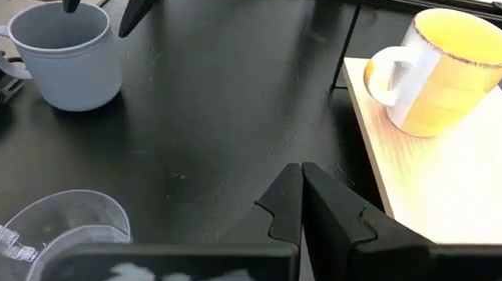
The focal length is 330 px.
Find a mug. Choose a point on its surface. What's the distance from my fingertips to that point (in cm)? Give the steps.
Where the fingertips would meet: at (298, 175), depth ≈ 10.9 cm
Mug: at (62, 40), depth ≈ 35.2 cm
Forward = object depth − fingertip depth = 35.2 − 10.9 = 24.3 cm
Right of the fingertips ≈ -23.5 cm
Down from the fingertips ≈ -10.6 cm
Straight-line distance = √(forward² + right² + down²) = √(24.3² + (-23.5)² + (-10.6)²) = 35.4 cm
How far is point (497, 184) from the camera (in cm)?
30.8
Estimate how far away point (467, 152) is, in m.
0.330
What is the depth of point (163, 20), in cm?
50.0
